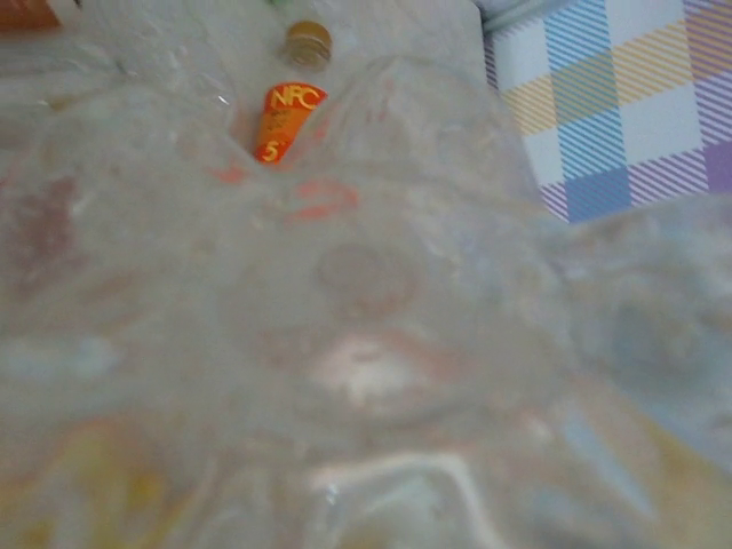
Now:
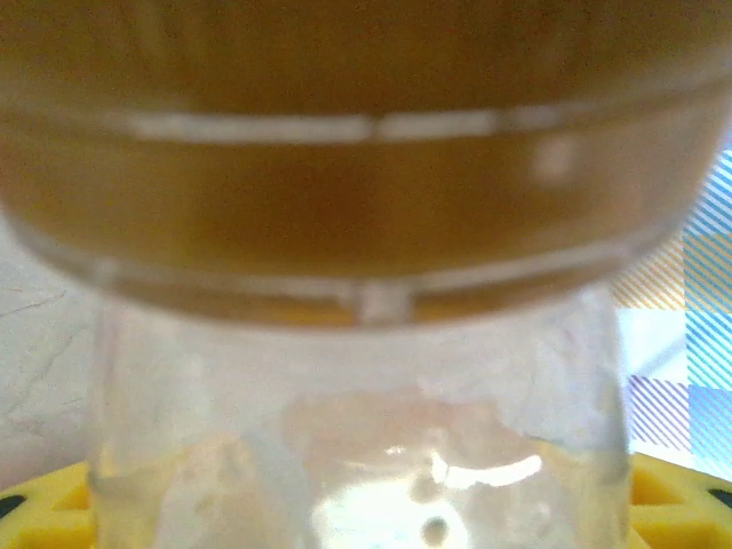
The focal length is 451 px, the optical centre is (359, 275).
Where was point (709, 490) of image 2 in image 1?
on the gripper
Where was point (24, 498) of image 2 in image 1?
on the gripper
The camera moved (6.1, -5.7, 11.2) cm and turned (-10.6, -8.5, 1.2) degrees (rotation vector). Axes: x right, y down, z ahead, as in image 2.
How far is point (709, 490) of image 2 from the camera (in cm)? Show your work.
Match in image 1: it moves with the camera, so can't triangulate
Estimated depth: about 6.4 cm
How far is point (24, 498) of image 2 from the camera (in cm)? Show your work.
Match in image 1: it moves with the camera, so can't triangulate
Estimated depth: about 6.4 cm
